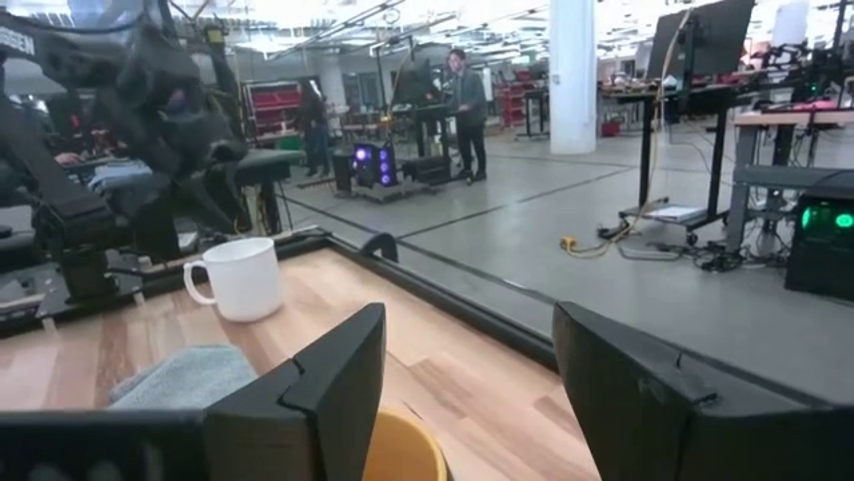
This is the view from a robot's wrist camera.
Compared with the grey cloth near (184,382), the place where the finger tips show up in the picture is higher.
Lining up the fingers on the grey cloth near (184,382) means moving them 23 cm to the left and 20 cm down.
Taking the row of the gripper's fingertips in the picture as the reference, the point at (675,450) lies below it.
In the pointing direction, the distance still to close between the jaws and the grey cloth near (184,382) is 22 cm.
